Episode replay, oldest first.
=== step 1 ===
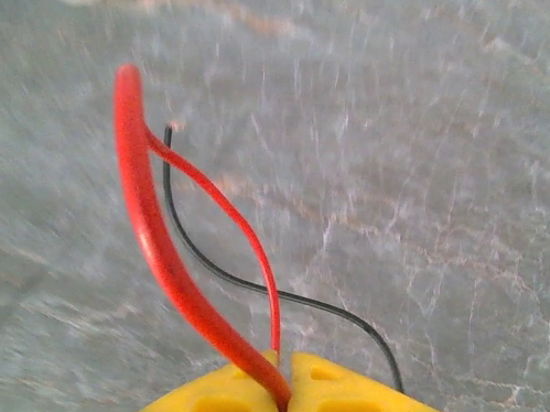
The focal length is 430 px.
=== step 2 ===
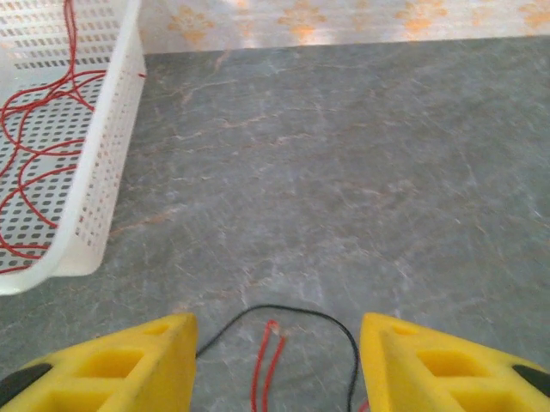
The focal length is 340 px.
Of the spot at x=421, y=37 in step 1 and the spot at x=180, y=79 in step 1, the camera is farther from the spot at x=421, y=37 in step 1.
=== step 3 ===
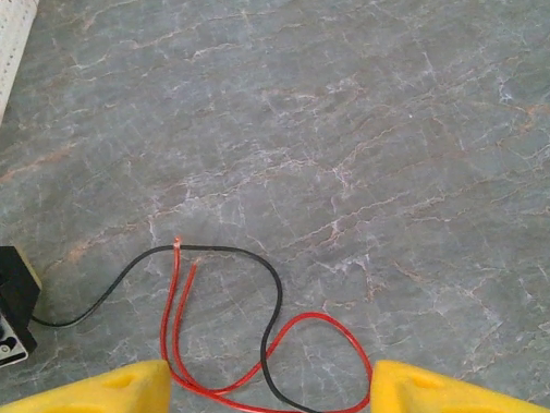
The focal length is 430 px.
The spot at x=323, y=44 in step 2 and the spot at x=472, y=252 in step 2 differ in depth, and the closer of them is the spot at x=472, y=252 in step 2.
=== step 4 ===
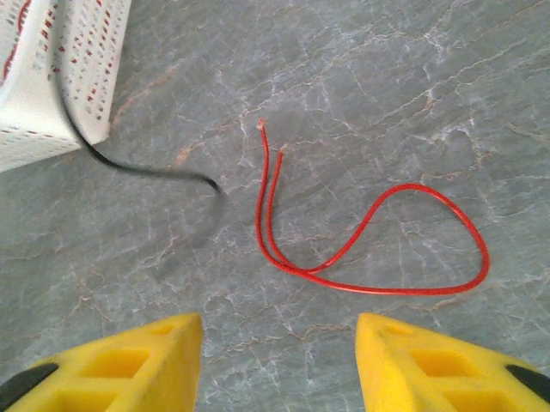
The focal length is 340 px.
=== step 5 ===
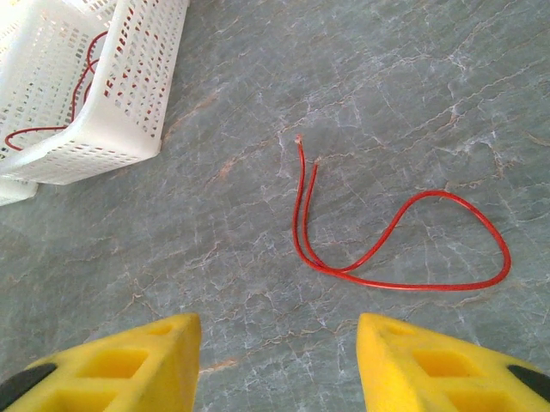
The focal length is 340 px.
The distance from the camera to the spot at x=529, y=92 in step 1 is 277 mm.
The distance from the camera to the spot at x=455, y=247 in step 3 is 281 mm.
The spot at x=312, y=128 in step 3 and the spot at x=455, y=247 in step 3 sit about 140 mm from each other.
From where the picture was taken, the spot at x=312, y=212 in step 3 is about 308 mm away.
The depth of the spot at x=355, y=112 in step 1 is 248 mm.
